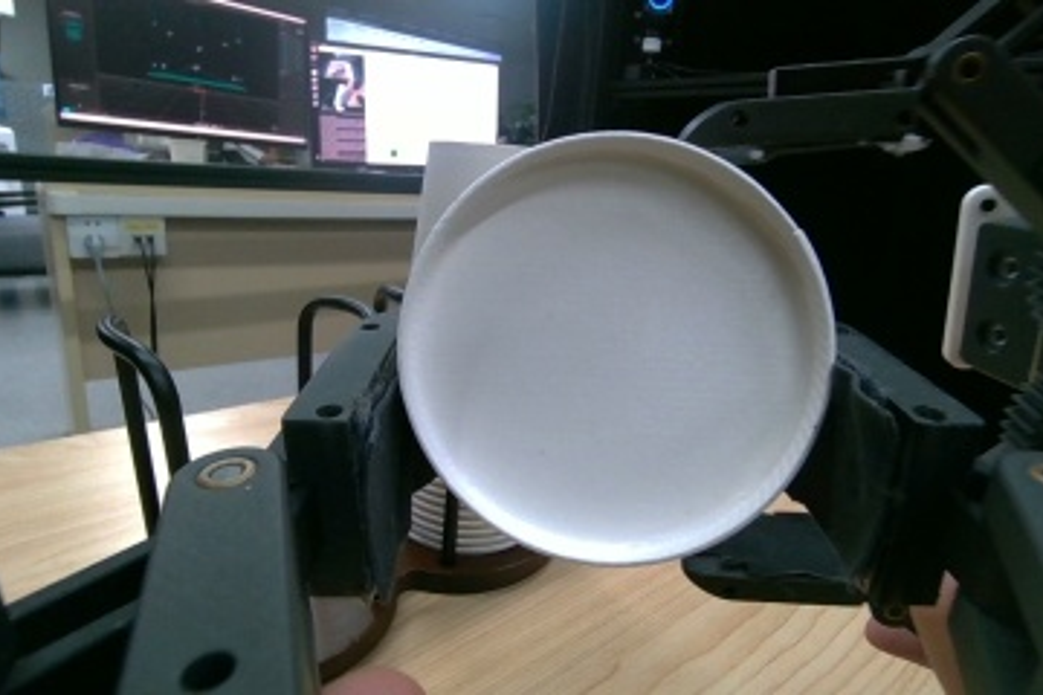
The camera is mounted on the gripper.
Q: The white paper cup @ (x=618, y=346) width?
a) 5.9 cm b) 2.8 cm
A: a) 5.9 cm
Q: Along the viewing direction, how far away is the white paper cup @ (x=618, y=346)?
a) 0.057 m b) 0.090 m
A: b) 0.090 m
